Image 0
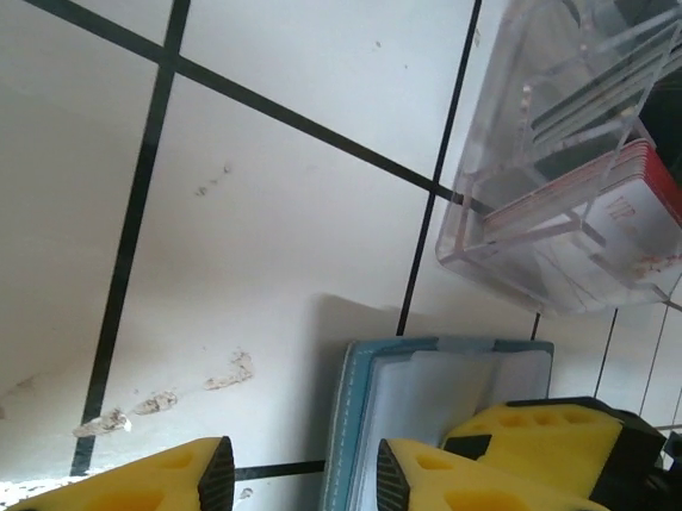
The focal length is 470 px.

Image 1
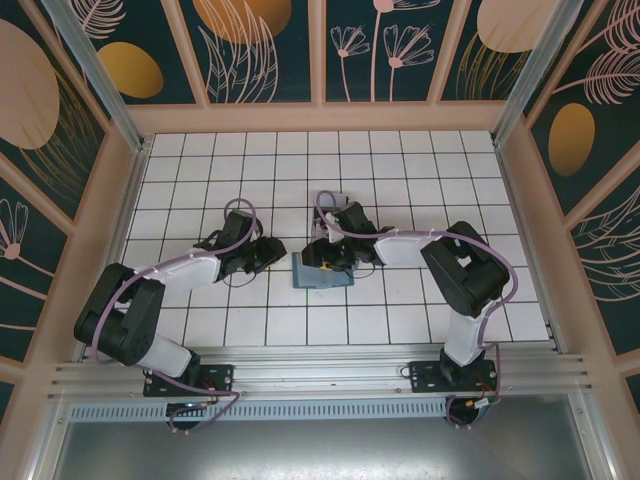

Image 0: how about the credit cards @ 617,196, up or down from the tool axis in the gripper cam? up
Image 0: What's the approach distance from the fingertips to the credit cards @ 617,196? ~7.9 centimeters
